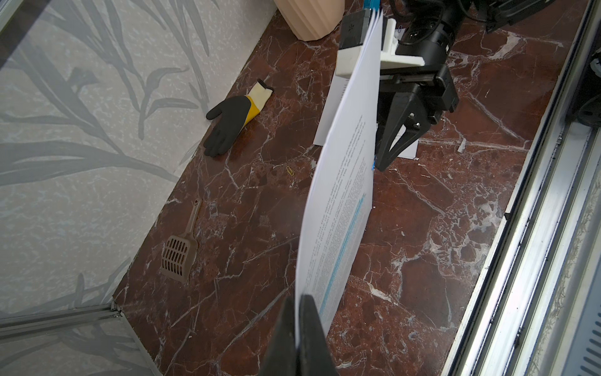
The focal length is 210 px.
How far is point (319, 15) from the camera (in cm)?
51.2
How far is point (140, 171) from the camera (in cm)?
55.5
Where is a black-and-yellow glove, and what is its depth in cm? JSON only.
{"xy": [238, 108], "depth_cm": 57.3}
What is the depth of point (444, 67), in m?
0.20
